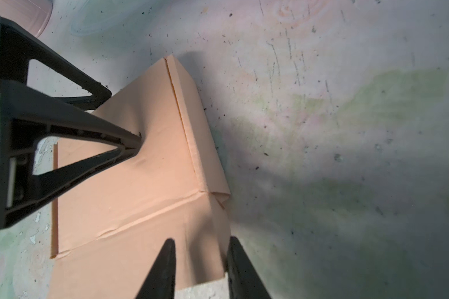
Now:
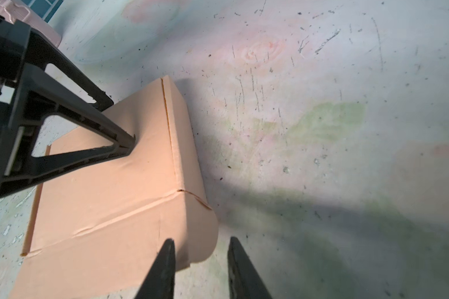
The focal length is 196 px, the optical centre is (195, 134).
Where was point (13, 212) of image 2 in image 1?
hidden
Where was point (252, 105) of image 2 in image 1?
[290, 77]
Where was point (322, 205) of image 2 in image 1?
[386, 200]
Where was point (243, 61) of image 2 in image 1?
[275, 19]
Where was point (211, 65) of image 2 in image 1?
[234, 28]
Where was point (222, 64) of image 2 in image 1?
[247, 25]
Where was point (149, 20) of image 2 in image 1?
out of view
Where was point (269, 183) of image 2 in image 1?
[317, 173]
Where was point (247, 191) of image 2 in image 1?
[290, 183]
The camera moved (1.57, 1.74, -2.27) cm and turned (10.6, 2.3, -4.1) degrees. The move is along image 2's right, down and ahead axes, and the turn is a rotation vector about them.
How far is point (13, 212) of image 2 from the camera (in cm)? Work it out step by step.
Match in image 1: hidden, so can't triangulate
Depth ≈ 26.3 cm
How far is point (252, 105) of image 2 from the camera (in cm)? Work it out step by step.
Match in image 1: (290, 77)
Lens distortion: small
With the camera's turn undone = (290, 77) rotated by (-10.6, -2.3, 4.1) degrees = (280, 122)
Disparity in x = 280 - 252 = 28 px
Pixels from centre = 280 - 195 = 85 px
Depth = (focal length * move right - pixels from centre * move ahead) / disparity = (196 * 1.57 - 85 * (-2.27)) / 28 = (307.72 - (-192.95)) / 28 = 500.67 / 28 = 17.9 cm
